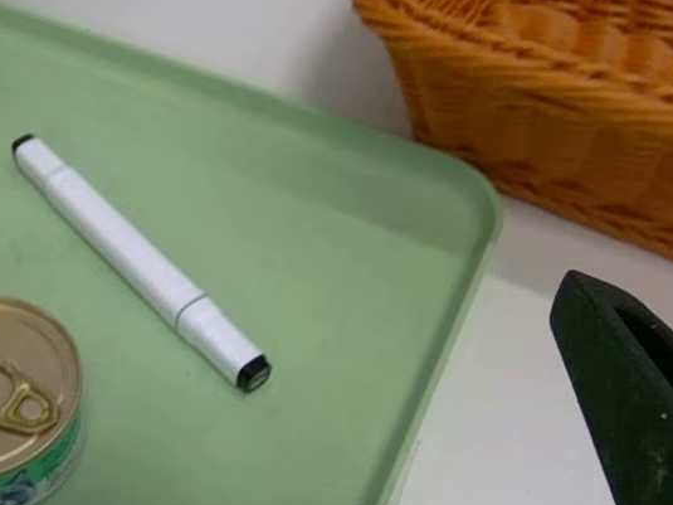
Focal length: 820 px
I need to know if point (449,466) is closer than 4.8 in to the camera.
No
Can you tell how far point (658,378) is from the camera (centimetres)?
10.2 cm
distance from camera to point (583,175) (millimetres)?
342 mm
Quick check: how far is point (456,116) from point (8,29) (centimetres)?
22.4 cm
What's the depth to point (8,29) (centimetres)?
39.9 cm
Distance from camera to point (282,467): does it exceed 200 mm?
Yes
